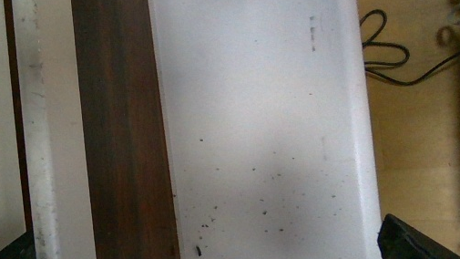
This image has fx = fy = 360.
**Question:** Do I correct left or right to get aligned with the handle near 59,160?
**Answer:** left

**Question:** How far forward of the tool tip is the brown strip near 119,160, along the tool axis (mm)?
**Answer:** 85 mm

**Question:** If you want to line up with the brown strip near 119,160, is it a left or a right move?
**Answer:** left

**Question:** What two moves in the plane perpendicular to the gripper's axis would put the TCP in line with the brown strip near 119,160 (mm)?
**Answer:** left by 48 mm, then down by 31 mm

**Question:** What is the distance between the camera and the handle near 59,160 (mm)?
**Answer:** 84 mm

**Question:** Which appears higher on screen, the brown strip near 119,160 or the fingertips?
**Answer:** the brown strip near 119,160

